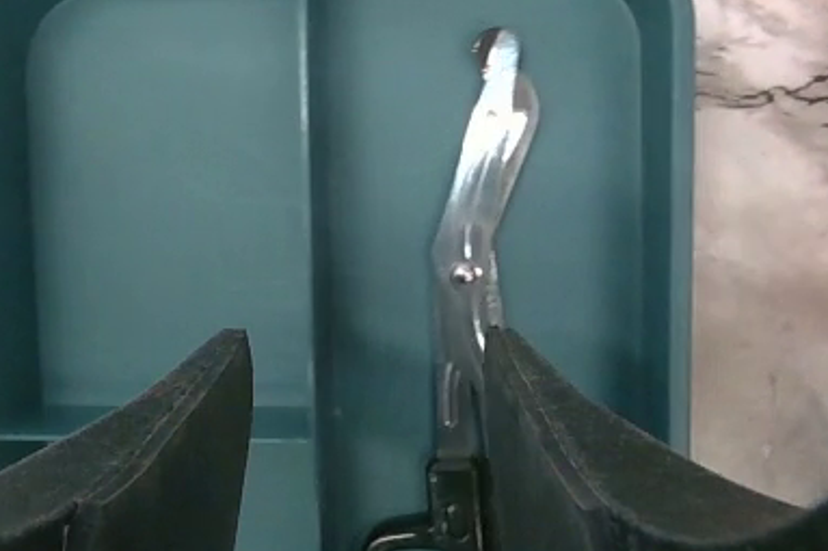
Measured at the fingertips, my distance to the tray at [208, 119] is 8.2 centimeters.
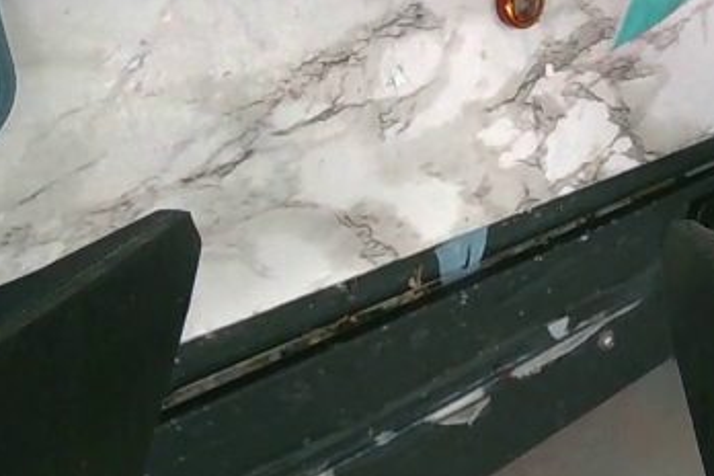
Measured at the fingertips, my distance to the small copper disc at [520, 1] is 24.7 centimeters.
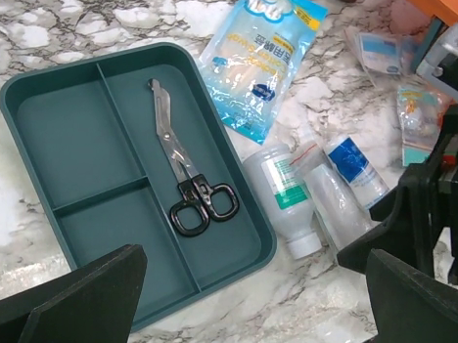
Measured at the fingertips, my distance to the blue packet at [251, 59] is 28.3 centimeters.
